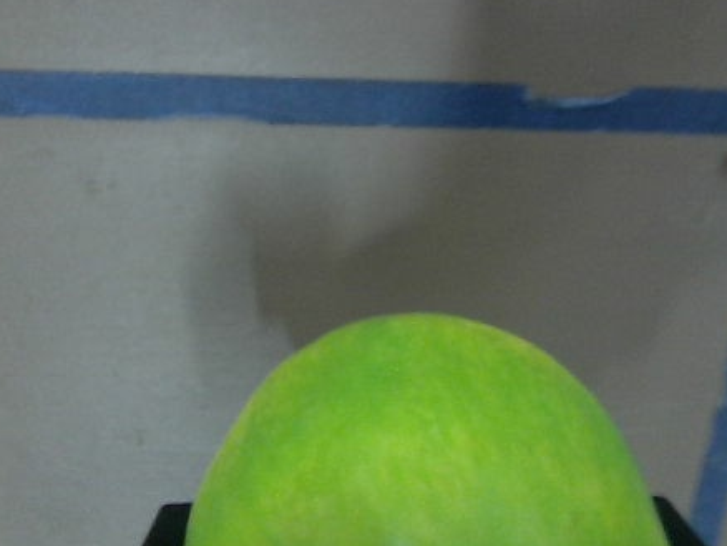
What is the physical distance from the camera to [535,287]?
18.7 centimetres

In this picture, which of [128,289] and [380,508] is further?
[128,289]

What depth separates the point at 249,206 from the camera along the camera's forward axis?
17.8cm

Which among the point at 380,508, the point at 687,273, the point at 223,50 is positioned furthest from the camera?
the point at 687,273

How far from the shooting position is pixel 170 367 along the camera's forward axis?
0.192 meters

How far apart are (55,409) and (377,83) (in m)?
0.115

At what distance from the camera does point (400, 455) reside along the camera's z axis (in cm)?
12.3

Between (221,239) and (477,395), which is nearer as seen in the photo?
(477,395)

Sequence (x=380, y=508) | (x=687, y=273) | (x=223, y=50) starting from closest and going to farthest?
(x=380, y=508), (x=223, y=50), (x=687, y=273)

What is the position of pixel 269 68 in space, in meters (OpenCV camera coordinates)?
(-0.021, -0.045, 0.167)

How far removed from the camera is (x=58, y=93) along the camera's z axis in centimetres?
16.7

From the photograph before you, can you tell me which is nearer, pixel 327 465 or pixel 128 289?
pixel 327 465

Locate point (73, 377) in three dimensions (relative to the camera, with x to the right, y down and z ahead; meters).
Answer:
(-0.073, 0.026, 0.193)

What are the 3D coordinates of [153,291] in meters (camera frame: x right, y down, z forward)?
(-0.051, 0.004, 0.185)

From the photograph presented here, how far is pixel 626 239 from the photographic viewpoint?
0.183 meters

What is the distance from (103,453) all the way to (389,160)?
107mm

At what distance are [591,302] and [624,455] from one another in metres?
0.053

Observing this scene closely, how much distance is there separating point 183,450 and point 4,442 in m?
0.046

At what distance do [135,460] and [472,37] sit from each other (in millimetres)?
135

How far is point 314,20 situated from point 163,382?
96 millimetres

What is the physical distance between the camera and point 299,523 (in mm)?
126

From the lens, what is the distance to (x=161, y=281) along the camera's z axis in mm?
184

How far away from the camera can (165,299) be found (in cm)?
18.6
